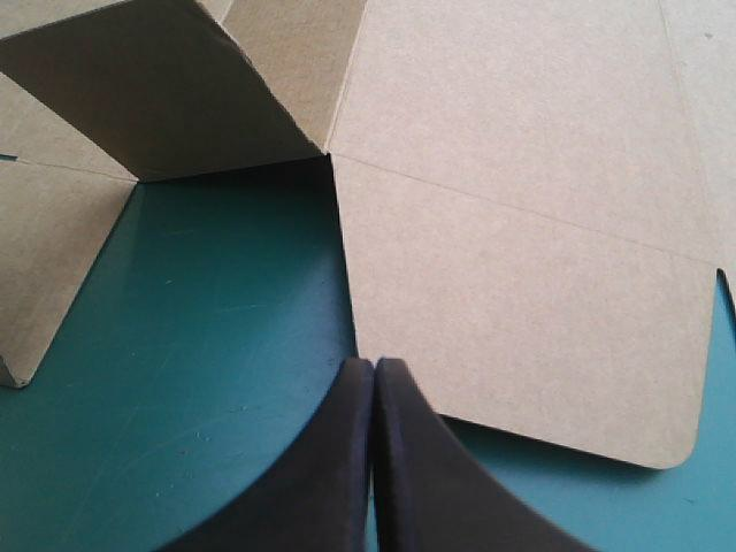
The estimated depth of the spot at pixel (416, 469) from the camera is 8 cm.
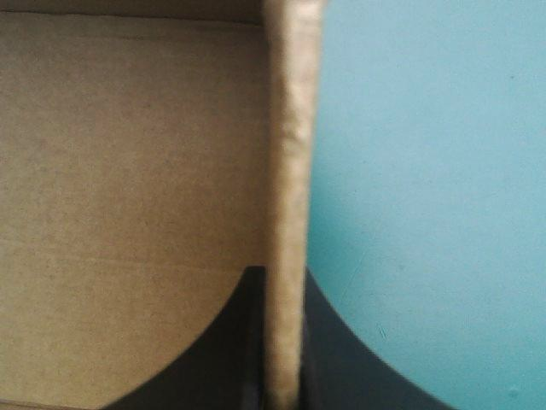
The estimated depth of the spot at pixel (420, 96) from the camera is 23 cm.
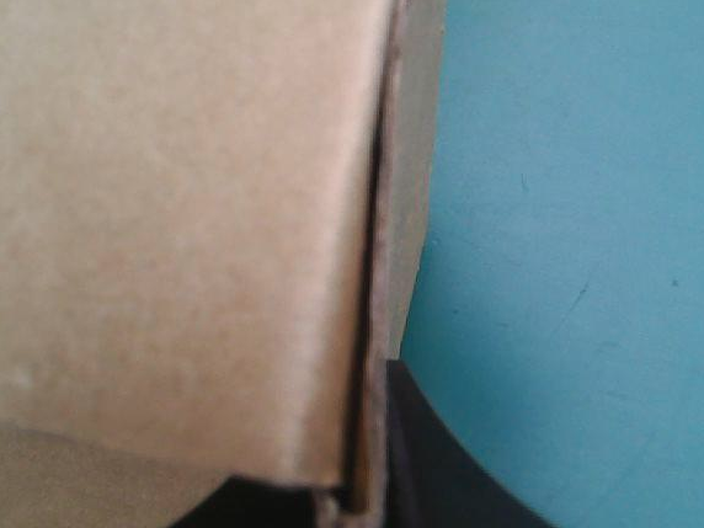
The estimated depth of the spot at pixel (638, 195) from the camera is 27 cm.
